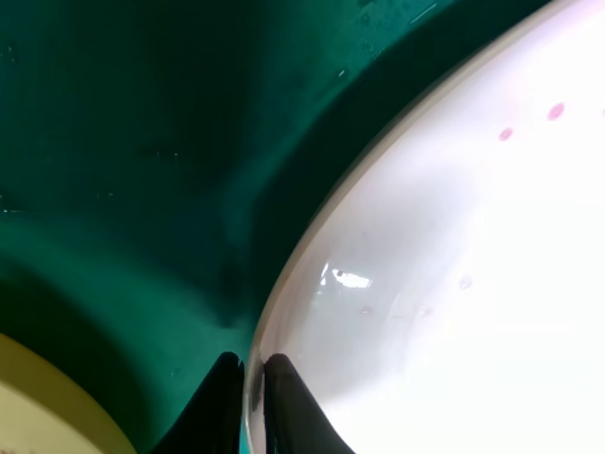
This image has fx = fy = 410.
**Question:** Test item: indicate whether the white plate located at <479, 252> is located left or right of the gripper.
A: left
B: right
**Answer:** B

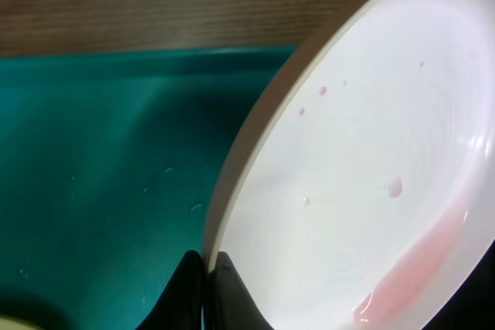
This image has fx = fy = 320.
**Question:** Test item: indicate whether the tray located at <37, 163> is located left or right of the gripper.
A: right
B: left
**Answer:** B

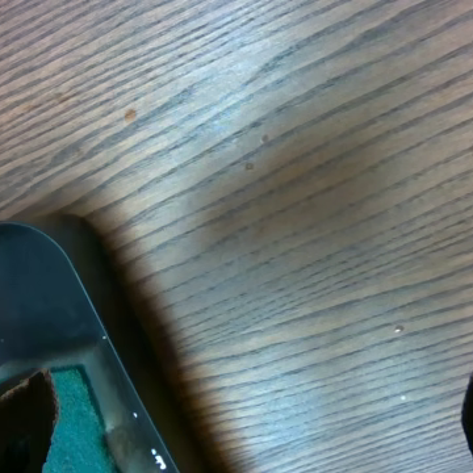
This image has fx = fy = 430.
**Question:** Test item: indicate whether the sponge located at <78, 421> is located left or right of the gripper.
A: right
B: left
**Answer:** B

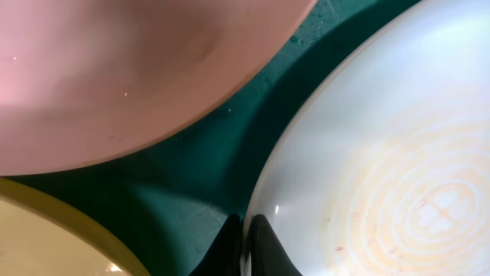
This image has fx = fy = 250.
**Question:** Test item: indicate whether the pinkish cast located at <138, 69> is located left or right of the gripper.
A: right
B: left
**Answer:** B

